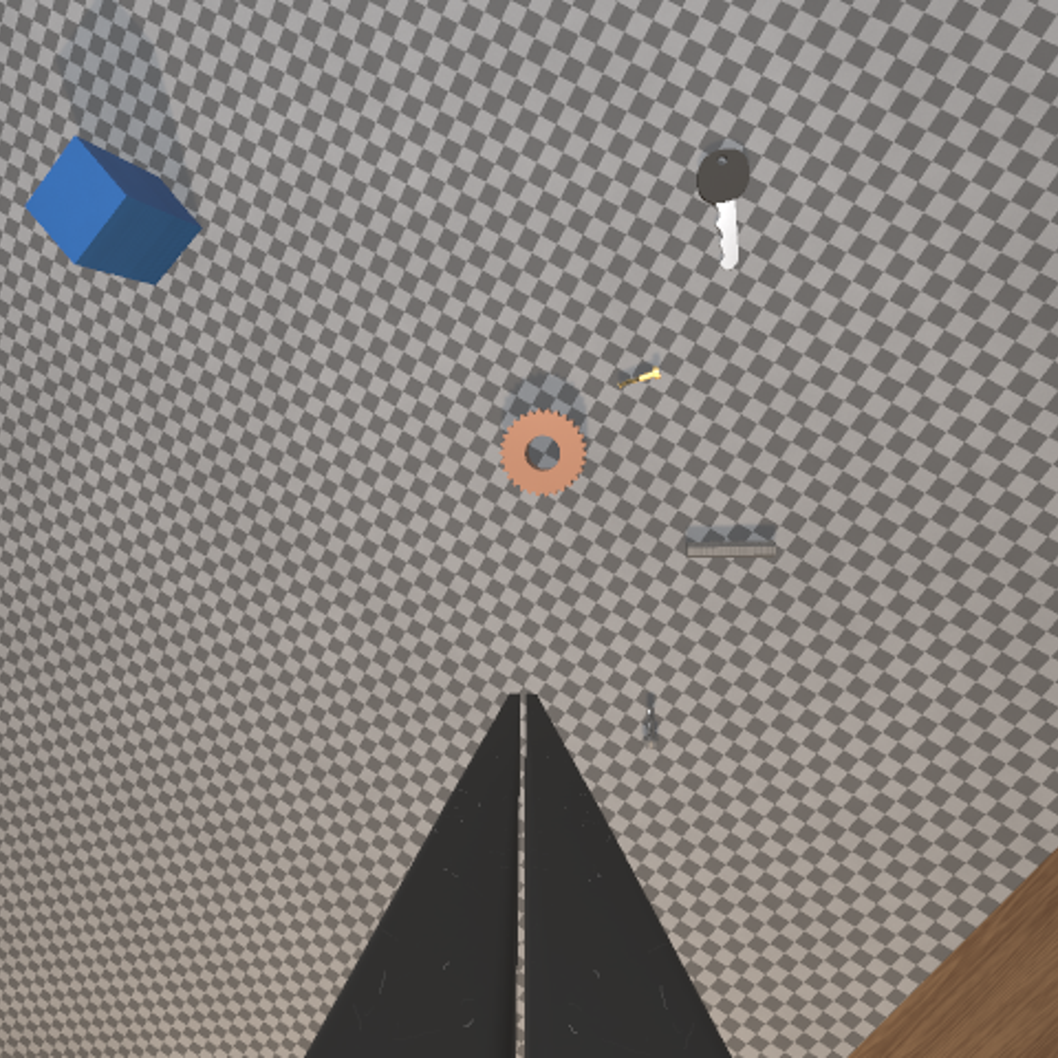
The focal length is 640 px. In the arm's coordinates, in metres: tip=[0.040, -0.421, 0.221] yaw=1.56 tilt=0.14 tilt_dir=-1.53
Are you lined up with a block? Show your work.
Block: at (111, 214)
Where the gripper would land: (575, 540)
Gap right in the image ≈ -0.201 m
Gap up in the image ≈ 0.147 m
Image right, in the arm's axes = (cos(yaw), sin(yaw)) = (cos(1.56), sin(1.56)) = (0.011, 1.000)
Image up, in the arm's axes = (-sin(yaw), cos(yaw)) = (-1.000, 0.011)
Move = gap right × image right + gap up × image up = -0.201 × (0.011, 1.000) + 0.147 × (-1.000, 0.011) = (-0.149, -0.199) m
New position = tip + move = (0.040, -0.421) + (-0.149, -0.199) = (-0.109, -0.620) m
Length of the move = √((-0.149)² + (-0.199)²) = 0.249 m
Lined up (within 0.02 m)? 0.249 ≥ 0.02, so no
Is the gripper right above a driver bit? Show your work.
Driver bit: at (732, 549)
Where the gripper would land: (575, 540)
Gap right in the image ≈ 0.072 m
Gap up in the image ≈ 0.000 m
Image right, in the arm's axes = (cos(yaw), sin(yaw)) = (cos(1.56), sin(1.56)) = (0.011, 1.000)
Image up, in the arm's axes = (-sin(yaw), cos(yaw)) = (-1.000, 0.011)
Move = gap right × image right + gap up × image up = 0.072 × (0.011, 1.000) + 0.000 × (-1.000, 0.011) = (0.001, 0.072) m
New position = tip + move = (0.040, -0.421) + (0.001, 0.072) = (0.041, -0.349) m
Length of the move = √(0.001² + 0.072²) = 0.072 m
Lined up (within 0.02 m)? 0.072 ≥ 0.02, so no
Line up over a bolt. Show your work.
Bolt: at (651, 737)
Where the gripper would land: (575, 540)
Gap right in the image ≈ 0.040 m
Gap up in the image ≈ -0.098 m
Image right, in the arm's axes = (cos(yaw), sin(yaw)) = (cos(1.56), sin(1.56)) = (0.011, 1.000)
Image up, in the arm's axes = (-sin(yaw), cos(yaw)) = (-1.000, 0.011)
Move = gap right × image right + gap up × image up = 0.040 × (0.011, 1.000) + (-0.098) × (-1.000, 0.011) = (0.098, 0.039) m
New position = tip + move = (0.040, -0.421) + (0.098, 0.039) = (0.138, -0.382) m
Length of the move = √(0.098² + 0.039²) = 0.105 m
Lined up to begin with (within 0.02 m)? 0.105 ≥ 0.02, so no
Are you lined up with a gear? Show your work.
Gear: at (523, 463)
Where the gripper would land: (575, 540)
Gap right in the image ≈ -0.025 m
Gap up in the image ≈ 0.039 m
Image right, in the arm's axes = (cos(yaw), sin(yaw)) = (cos(1.56), sin(1.56)) = (0.011, 1.000)
Image up, in the arm's axes = (-sin(yaw), cos(yaw)) = (-1.000, 0.011)
Move = gap right × image right + gap up × image up = -0.025 × (0.011, 1.000) + 0.039 × (-1.000, 0.011) = (-0.039, -0.025) m
New position = tip + move = (0.040, -0.421) + (-0.039, -0.025) = (0.001, -0.446) m
Length of the move = √((-0.039)² + (-0.025)²) = 0.046 m
Lined up (within 0.02 m)? 0.046 ≥ 0.02, so no
